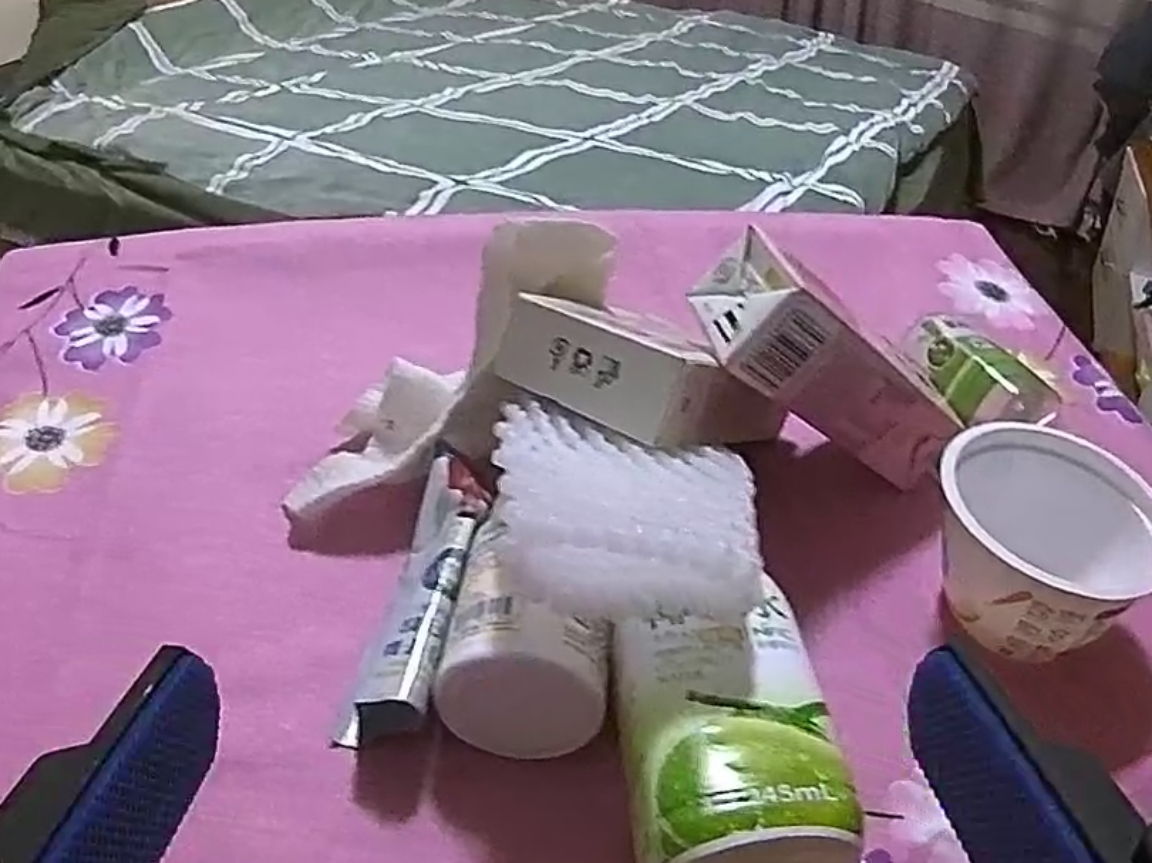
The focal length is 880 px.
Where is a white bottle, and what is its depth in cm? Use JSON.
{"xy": [518, 664], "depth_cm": 21.8}
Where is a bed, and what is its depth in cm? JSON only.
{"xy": [448, 110], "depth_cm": 138.6}
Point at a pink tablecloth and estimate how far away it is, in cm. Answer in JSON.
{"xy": [132, 563], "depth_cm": 29.5}
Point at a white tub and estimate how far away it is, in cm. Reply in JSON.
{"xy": [1057, 545], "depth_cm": 29.7}
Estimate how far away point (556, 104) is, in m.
1.444
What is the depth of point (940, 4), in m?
2.542
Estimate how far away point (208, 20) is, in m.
1.883
